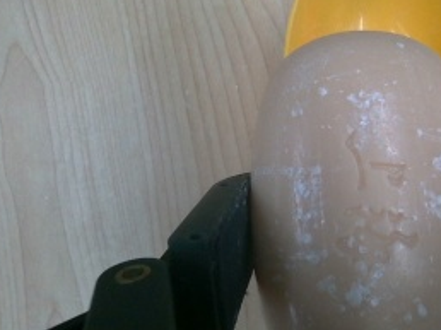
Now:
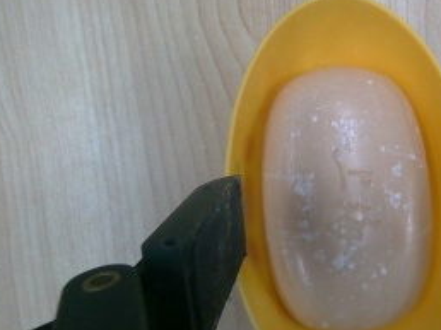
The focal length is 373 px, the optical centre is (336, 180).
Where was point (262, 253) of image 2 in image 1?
hidden
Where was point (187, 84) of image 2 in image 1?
[220, 30]
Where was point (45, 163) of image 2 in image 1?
[88, 102]
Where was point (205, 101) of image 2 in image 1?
[238, 46]
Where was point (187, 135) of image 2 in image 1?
[221, 77]
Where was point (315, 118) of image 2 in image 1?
moved
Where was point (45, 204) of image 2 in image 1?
[89, 140]
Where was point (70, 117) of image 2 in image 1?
[111, 60]
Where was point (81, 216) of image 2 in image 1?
[123, 151]
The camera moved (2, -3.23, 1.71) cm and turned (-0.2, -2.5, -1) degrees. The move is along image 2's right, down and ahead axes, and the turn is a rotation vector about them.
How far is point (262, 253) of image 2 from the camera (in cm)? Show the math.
Same point in image 1: hidden, so can't triangulate
Estimated depth ≈ 10.1 cm
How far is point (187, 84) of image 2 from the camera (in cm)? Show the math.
Same point in image 1: (220, 30)
Lens distortion: small
Corrected for the turn = (220, 30) rotated by (0.2, 2.5, 1) degrees = (240, 29)
Parallax in y = 29 − 84 = -55 px
Pixels from centre = 29 − 180 = -151 px
Depth = (focal length × move down − pixels from centre × move ahead) ÷ parallax = (373 × (-3.23) − (-151) × 1.71) ÷ (-55) = (-1204.79 − (-258.21)) ÷ (-55) = -946.58 ÷ (-55) = 17.2 cm
